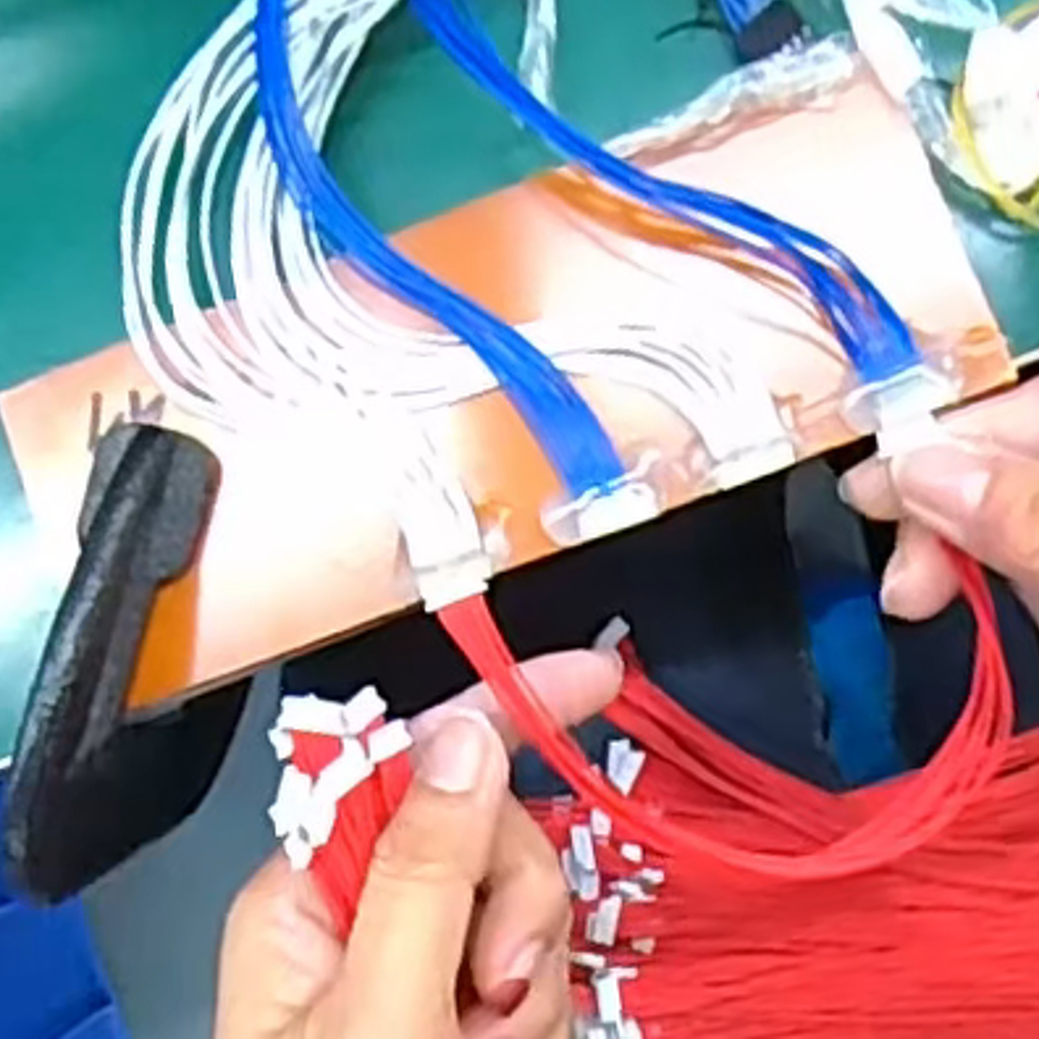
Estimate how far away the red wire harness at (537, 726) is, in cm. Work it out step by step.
Endpoints: (449, 637), (993, 603)
Real size ≈ 11.1 cm
Size in the image = sqrt((993 - 449)^2 + (637 - 603)^2) = 545 px
Focal length ≈ 1470 px
Distance = focal length * real size / size in the image = 1470 * 11.1 / 545 = 29.9 cm
